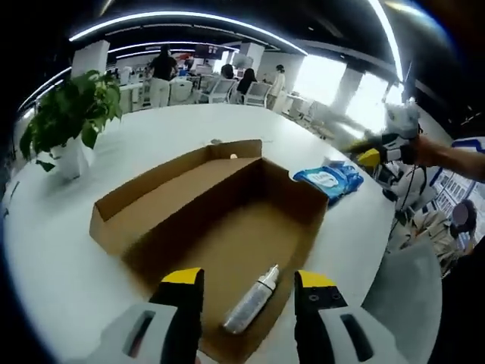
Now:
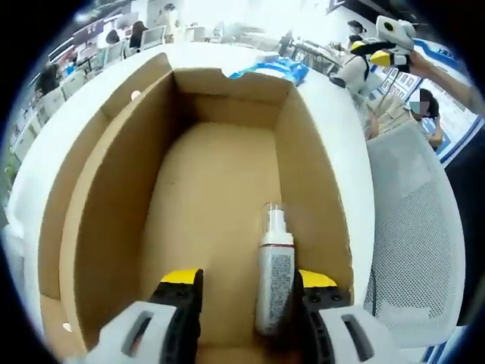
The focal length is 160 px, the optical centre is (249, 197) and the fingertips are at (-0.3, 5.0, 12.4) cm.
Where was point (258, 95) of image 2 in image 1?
[304, 198]
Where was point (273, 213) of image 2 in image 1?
[272, 269]
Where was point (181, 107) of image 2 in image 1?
[257, 181]
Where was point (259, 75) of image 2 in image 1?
[309, 185]
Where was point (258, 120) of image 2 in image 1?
[299, 215]
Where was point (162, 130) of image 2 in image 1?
[238, 193]
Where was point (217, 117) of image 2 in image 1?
[275, 201]
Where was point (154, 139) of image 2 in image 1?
[233, 196]
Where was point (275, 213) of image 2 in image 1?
[273, 269]
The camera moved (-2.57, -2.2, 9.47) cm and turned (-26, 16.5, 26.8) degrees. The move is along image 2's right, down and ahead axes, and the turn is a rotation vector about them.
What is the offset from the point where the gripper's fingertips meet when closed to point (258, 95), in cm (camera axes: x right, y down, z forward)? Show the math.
In image 1: (304, 198)
Lens distortion: too large to triangulate
Depth ≈ 17.5 cm
Right of the camera ≈ 1.1 cm
Down from the camera ≈ -13.0 cm
From the fingertips = (right, down, depth) - fingertips = (1.1, -13.0, 17.5) - (-0.3, 5.0, 12.4) = (1.4, -18.0, 5.1) cm
Between the fingers? no
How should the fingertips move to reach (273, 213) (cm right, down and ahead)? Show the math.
In image 1: (272, 269)
Lens distortion: too large to triangulate
Depth ≈ 14.1 cm
Right of the camera = (x - centre x) × depth / focal length = (273 - 249) × 14.1 / 160 = 2.1 cm
Down from the camera = (y - centre y) × depth / focal length = (213 - 197) × 14.1 / 160 = 1.4 cm
From the fingertips = (right, down, depth) - fingertips = (2.1, 1.4, 14.1) - (-0.3, 5.0, 12.4) = (2.4, -3.6, 1.7) cm
Between the fingers? no
